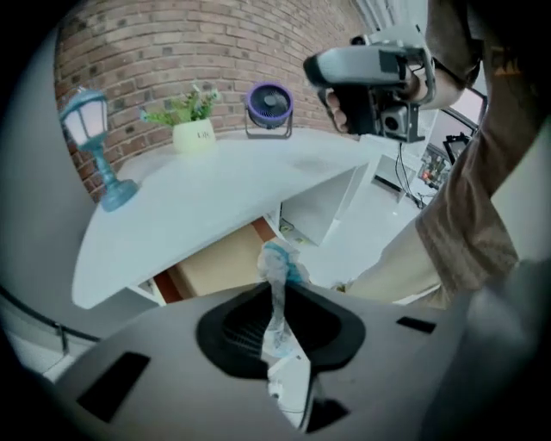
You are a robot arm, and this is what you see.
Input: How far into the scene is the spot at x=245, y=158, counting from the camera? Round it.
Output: About 27 cm.
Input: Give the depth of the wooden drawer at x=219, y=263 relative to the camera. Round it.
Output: 32 cm or so.
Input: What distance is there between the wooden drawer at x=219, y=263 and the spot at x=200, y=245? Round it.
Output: Around 24 cm, point to point.
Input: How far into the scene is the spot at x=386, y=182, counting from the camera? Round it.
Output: It's 215 cm away.
